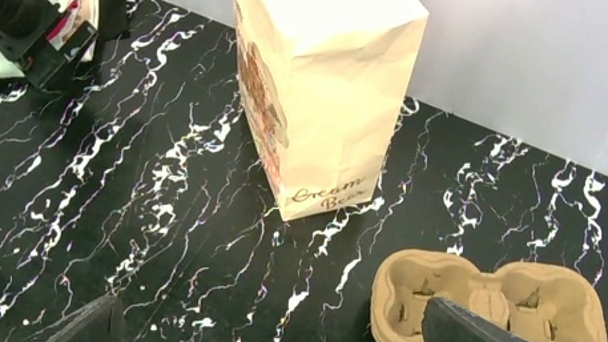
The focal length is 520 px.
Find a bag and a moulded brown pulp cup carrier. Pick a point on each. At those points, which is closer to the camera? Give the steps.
Bag: pixel (330, 21), depth ≈ 39.4 cm
Moulded brown pulp cup carrier: pixel (546, 302), depth ≈ 52.9 cm
Comparison: 39.4 < 52.9
Closer to the camera: bag
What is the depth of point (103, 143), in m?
0.67
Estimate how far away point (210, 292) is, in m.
0.57
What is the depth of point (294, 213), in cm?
61.3
